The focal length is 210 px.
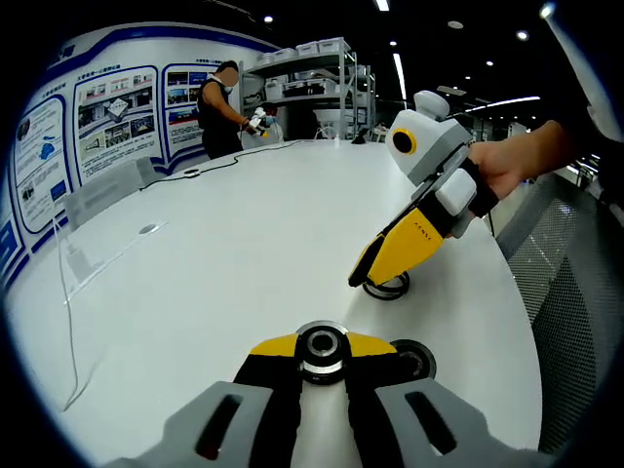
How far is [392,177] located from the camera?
49.8 centimetres

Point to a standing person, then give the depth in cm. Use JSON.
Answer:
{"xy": [216, 102], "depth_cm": 115.2}

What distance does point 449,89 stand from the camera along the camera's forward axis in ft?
12.26

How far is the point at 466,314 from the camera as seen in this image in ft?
0.47

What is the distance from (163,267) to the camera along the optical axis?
20.9 centimetres

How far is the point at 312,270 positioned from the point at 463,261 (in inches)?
7.22

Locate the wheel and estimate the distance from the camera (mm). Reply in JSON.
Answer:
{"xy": [322, 347], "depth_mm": 115}

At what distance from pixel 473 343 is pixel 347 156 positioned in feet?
2.48

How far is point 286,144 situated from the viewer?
1199mm

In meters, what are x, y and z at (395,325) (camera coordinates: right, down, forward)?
(0.061, 0.069, 0.147)

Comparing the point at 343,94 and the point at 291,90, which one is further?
the point at 291,90

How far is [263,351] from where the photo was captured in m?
0.08

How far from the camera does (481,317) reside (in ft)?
0.45

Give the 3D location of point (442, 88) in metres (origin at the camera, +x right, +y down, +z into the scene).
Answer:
(3.420, -4.203, 3.829)

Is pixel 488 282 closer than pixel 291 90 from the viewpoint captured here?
Yes

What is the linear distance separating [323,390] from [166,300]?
0.17 metres

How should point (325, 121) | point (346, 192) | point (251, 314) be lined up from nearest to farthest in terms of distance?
1. point (251, 314)
2. point (346, 192)
3. point (325, 121)

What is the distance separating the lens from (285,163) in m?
0.68

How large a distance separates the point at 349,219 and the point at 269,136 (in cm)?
138.2
